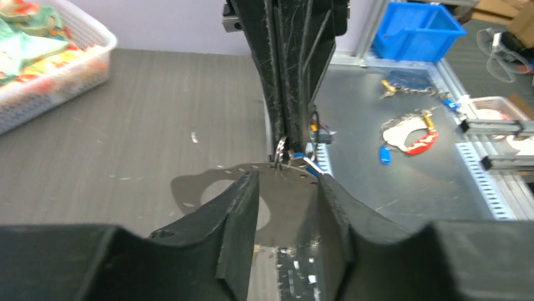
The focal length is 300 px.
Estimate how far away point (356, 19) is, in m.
0.820
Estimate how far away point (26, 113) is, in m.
0.567
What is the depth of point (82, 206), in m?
0.505
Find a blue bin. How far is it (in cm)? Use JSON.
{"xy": [420, 30], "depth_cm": 83.6}
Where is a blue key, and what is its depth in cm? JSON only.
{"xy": [384, 150], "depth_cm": 68.1}
